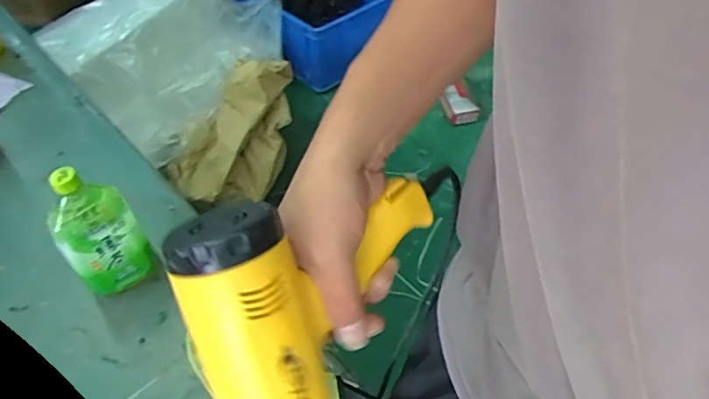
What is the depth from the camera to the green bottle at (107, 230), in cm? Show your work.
Edge pixels: (57, 168), (130, 287)
Physical size parallel to the image plane ≈ 19.0 cm
Size in pixels = √((130 − 57)² + (287 − 168)²) = 140 px
Focal length ≈ 540 px
Distance from the camera = focal length × physical size ÷ size in pixels = 540 × 19.0 ÷ 140 = 73.3 cm
